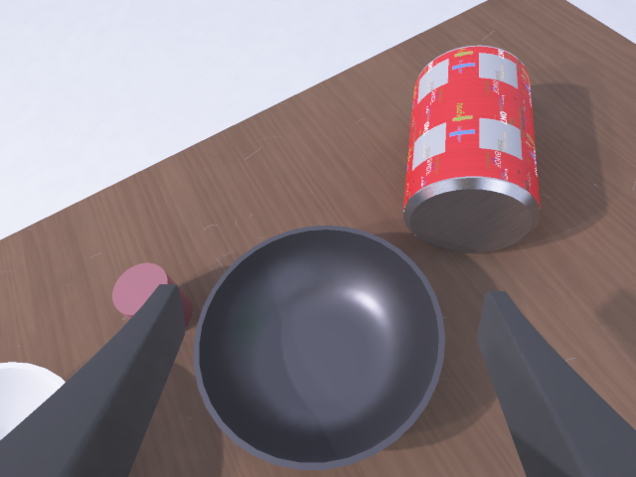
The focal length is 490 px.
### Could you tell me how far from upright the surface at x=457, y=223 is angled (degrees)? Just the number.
0

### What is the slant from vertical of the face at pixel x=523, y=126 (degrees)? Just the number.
44

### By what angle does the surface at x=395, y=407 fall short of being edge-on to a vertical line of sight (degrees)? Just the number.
40

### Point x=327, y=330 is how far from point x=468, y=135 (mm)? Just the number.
136

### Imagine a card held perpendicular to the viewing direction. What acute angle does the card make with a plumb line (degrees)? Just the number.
57

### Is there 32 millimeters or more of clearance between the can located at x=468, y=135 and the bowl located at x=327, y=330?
nope

